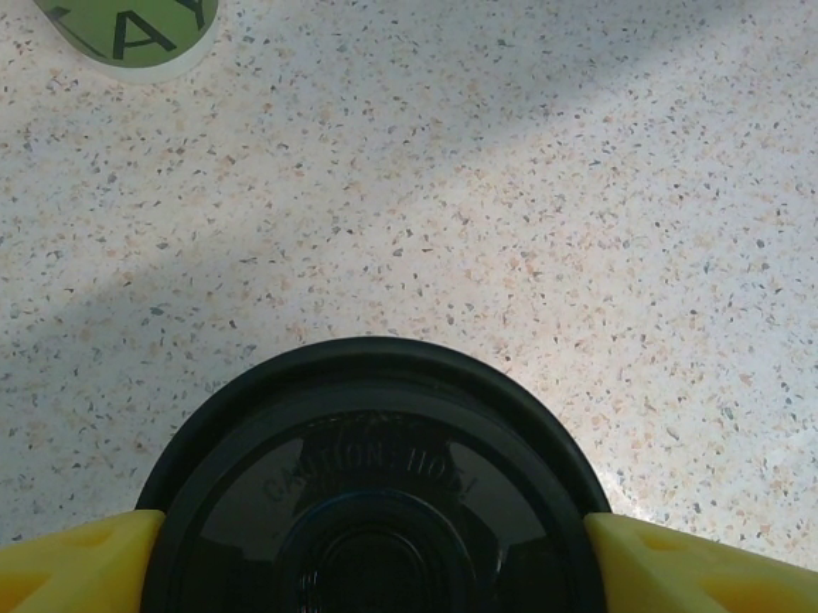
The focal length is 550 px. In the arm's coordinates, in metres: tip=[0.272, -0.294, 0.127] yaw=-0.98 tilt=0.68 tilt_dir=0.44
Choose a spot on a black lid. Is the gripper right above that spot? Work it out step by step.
Black lid: at (372, 499)
Spot straight below the gripper: (372, 541)
Gap right in the picture ≈ -0.001 m
Gap up in the picture ≈ 0.008 m
Picture right, in the arm's axes = (cos(yaw), sin(yaw)) = (cos(-0.98), sin(-0.98)) = (0.557, -0.830)
Picture up, in the arm's axes = (-sin(yaw), cos(yaw)) = (0.830, 0.557)
Move = gap right · picture right + gap up · picture up = -0.001 · (0.557, -0.830) + 0.008 · (0.830, 0.557) = (0.006, 0.005) m
New position = tip + move = (0.272, -0.294) + (0.006, 0.005) = (0.278, -0.289) m
Distance to move = √(0.006² + 0.005²) = 0.008 m
Lined up (within 0.02 m)? 0.008 < 0.02, so yes
